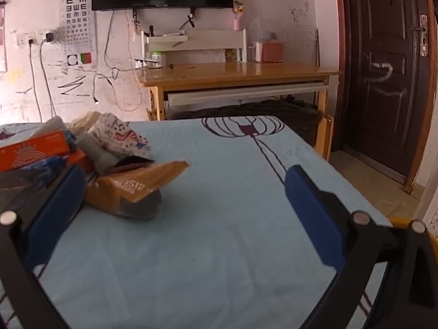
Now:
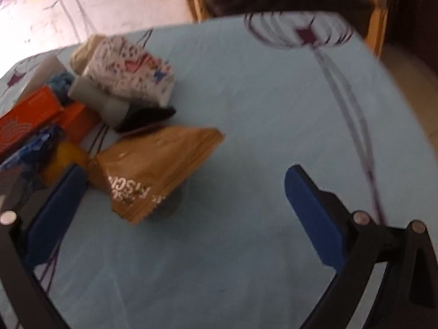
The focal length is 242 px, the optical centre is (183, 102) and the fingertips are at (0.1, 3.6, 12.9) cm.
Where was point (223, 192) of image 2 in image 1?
[187, 208]
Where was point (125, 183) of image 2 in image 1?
[128, 181]
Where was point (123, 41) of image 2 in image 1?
[115, 119]
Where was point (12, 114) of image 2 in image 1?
[30, 142]
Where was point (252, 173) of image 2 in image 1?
[207, 199]
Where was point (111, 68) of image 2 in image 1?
[107, 133]
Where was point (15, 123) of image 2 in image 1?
[32, 149]
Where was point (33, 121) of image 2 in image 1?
[47, 152]
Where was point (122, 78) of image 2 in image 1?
[115, 141]
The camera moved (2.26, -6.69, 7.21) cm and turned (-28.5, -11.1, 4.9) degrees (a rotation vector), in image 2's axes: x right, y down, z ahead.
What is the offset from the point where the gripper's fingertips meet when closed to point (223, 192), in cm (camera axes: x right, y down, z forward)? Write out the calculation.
Same point in image 1: (187, 208)
Lens distortion: small
Corrected for the turn = (187, 208) rotated by (28.5, 11.1, -4.9) degrees = (237, 80)
Parallax in y = 80 - 192 = -112 px
Pixels from centre = 80 - 102 = -22 px
Depth = (focal length * move down - pixels from centre * move ahead) / parallax = (242 * (-6.69) - (-22) * 7.21) / (-112) = (-1618.98 - (-158.62)) / (-112) = -1460.36 / (-112) = 13.0 cm
Right of the camera ~ 2.3 cm
Down from the camera ~ 5.2 cm
From the fingertips = (right, down, depth) - fingertips = (2.3, 5.2, 13.0) - (0.1, 3.6, 12.9) = (2.2, 1.6, 0.1) cm
Would the fingertips close on that exact spot? maybe
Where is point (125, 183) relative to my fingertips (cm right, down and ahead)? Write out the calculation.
Same point in image 1: (128, 181)
Lens distortion: small
Corrected for the turn = (128, 181) rotated by (28.5, 11.1, -4.9) degrees = (179, 59)
Parallax in y = 59 - 183 = -124 px
Pixels from centre = 59 - 102 = -43 px
Depth = (focal length * move down - pixels from centre * move ahead) / parallax = (242 * (-6.69) - (-43) * 7.21) / (-124) = (-1618.98 - (-310.03)) / (-124) = -1308.95 / (-124) = 10.6 cm
Right of the camera ~ -2.7 cm
Down from the camera ~ 3.8 cm
From the fingertips = (right, down, depth) - fingertips = (-2.7, 3.8, 10.6) - (0.1, 3.6, 12.9) = (-2.8, 0.2, -2.3) cm
Would the fingertips close on that exact spot? maybe
